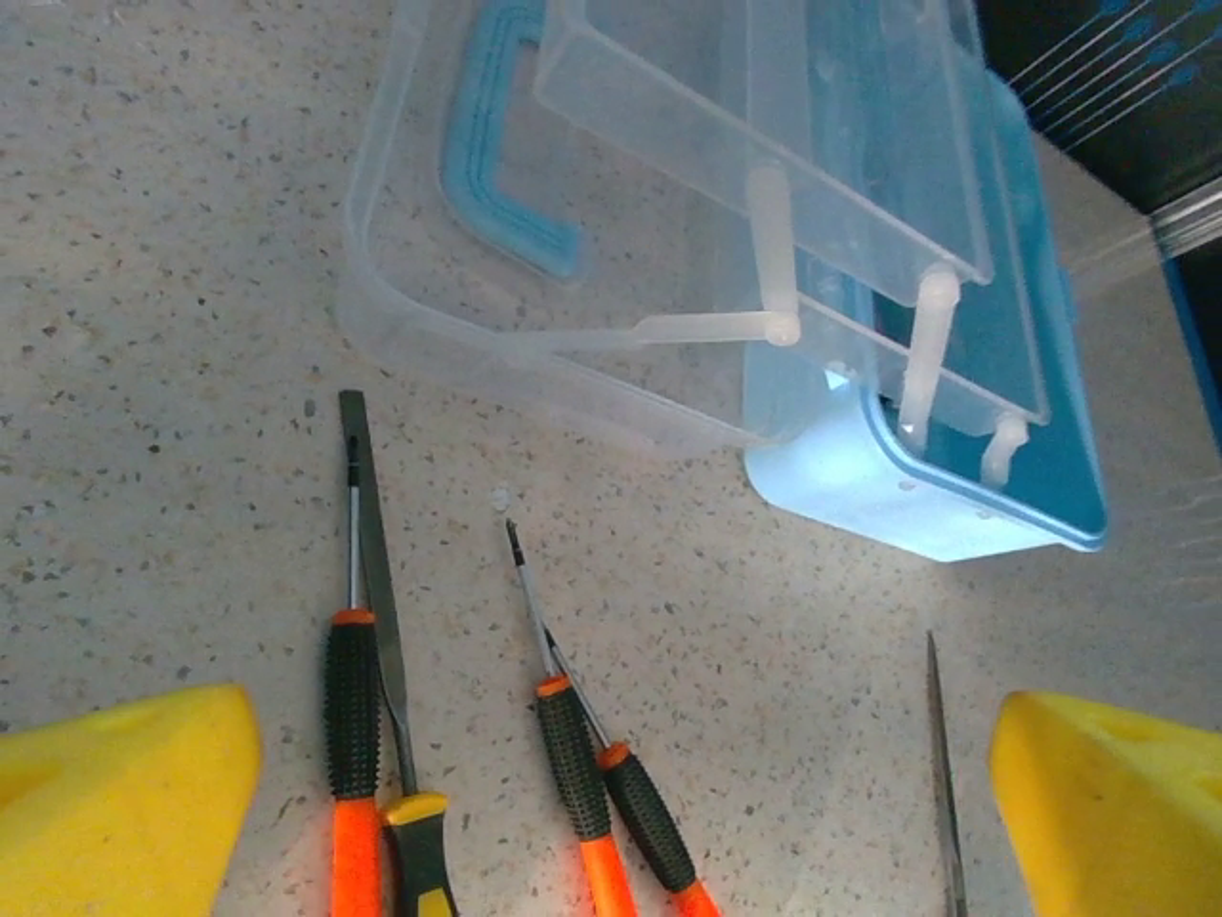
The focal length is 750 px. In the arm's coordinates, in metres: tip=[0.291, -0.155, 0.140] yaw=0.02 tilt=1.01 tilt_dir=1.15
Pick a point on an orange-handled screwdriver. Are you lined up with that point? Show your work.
Orange-handled screwdriver: pixel (558, 705)
Where the gripper would land, going straight down: (356, 747)
Error right in the image ~ 0.057 m
Error up in the image ~ 0.013 m
Image right, in the arm's axes = (cos(yaw), sin(yaw)) = (cos(0.02), sin(0.02)) = (1.000, 0.020)
Image up, in the arm's axes = (-sin(yaw), cos(yaw)) = (-0.020, 1.000)
Move = error right * image right + error up * image up = 0.057 * (1.000, 0.020) + 0.013 * (-0.020, 1.000) = (0.057, 0.014) m
Goal = tip + move = (0.291, -0.155) + (0.057, 0.014) = (0.348, -0.141) m
Distance to move = sqrt(0.057**2 + 0.014**2) = 0.059 m
Lined up (within 0.02 m)? 0.059 >= 0.02, so no
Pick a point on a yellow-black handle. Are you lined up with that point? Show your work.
Yellow-black handle: pixel (413, 831)
Where the gripper would land, going straight down: (356, 747)
Error right in the image ~ 0.018 m
Error up in the image ~ -0.019 m
Image right, in the arm's axes = (cos(yaw), sin(yaw)) = (cos(0.02), sin(0.02)) = (1.000, 0.020)
Image up, in the arm's axes = (-sin(yaw), cos(yaw)) = (-0.020, 1.000)
Move = error right * image right + error up * image up = 0.018 * (1.000, 0.020) + (-0.019) * (-0.020, 1.000) = (0.018, -0.019) m
Goal = tip + move = (0.291, -0.155) + (0.018, -0.019) = (0.309, -0.174) m
Distance to move = sqrt(0.018**2 + (-0.019)**2) = 0.026 m
Lined up (within 0.02 m)? 0.026 >= 0.02, so no
